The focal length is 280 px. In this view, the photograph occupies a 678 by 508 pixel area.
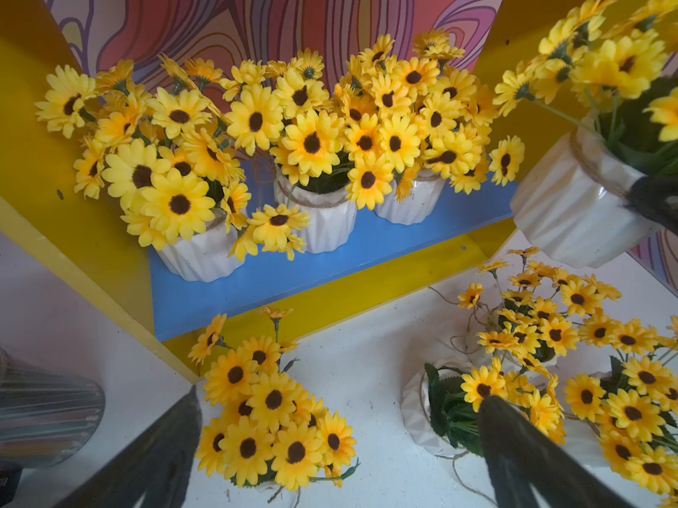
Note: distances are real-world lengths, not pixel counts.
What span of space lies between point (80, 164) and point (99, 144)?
0.026m

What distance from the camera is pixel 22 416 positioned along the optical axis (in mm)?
245

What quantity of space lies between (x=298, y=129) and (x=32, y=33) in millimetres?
186

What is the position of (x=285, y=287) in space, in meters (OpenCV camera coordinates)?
(-0.055, 0.031, 0.292)

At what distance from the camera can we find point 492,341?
11.23 inches

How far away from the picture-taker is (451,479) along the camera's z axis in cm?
33.9

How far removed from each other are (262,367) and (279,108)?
18.5cm

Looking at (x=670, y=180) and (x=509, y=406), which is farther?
(x=670, y=180)

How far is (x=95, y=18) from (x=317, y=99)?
1.274 feet

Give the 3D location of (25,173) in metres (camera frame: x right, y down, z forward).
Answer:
(-0.157, -0.038, 0.141)

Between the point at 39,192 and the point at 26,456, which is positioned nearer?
the point at 39,192

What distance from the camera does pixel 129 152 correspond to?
6.47 inches

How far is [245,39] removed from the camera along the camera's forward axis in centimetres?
45.1

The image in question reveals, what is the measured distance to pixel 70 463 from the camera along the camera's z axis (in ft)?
1.023

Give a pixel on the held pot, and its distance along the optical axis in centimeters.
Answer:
(568,207), 20.4 centimeters

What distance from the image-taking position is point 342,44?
1.712 feet

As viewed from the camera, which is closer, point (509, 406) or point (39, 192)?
point (509, 406)

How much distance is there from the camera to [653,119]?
156 millimetres
